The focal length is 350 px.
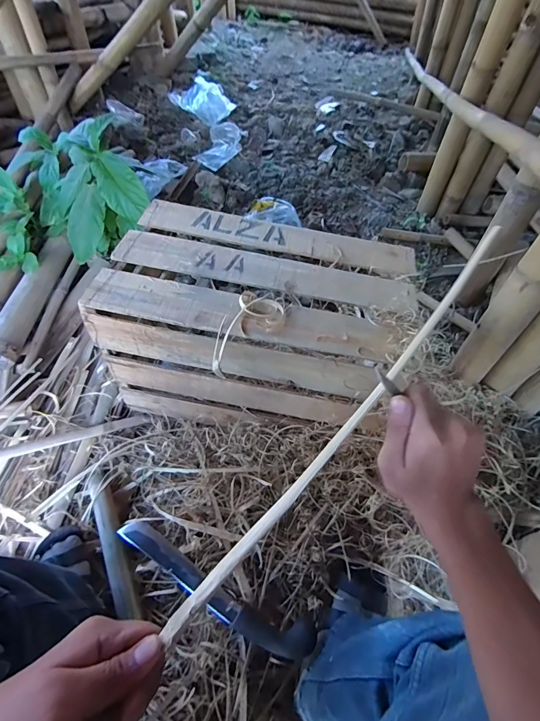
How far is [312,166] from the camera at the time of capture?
169.4 cm

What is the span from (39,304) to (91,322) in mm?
437

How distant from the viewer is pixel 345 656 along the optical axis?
49.4 cm

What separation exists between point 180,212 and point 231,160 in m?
1.04

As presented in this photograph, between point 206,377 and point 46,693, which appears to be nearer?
point 46,693

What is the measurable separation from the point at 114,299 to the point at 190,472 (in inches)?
15.30

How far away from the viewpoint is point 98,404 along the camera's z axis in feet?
2.90

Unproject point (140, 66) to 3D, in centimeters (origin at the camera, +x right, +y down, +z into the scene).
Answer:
(-77.1, -175.2, 211.0)

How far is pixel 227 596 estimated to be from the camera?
0.62m

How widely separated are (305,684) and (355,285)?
655 mm

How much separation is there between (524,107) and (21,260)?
5.410ft

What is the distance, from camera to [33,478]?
30.14 inches

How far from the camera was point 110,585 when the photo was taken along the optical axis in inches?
25.34

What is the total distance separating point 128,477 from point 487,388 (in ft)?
2.93

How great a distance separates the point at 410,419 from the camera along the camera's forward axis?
0.966 ft

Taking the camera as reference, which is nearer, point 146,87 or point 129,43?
point 129,43

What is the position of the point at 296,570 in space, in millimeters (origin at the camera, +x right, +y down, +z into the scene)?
(48, 383, 646)

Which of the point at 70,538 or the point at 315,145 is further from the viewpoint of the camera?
the point at 315,145

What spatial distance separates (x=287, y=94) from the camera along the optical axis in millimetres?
2241

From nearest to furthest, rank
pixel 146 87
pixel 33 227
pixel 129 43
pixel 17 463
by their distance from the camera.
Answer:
pixel 17 463
pixel 33 227
pixel 129 43
pixel 146 87

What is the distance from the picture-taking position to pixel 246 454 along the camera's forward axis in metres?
0.75

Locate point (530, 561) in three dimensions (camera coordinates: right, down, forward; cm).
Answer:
(42.5, 32.7, 57.7)

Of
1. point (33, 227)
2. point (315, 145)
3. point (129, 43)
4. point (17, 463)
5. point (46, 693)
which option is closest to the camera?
point (46, 693)
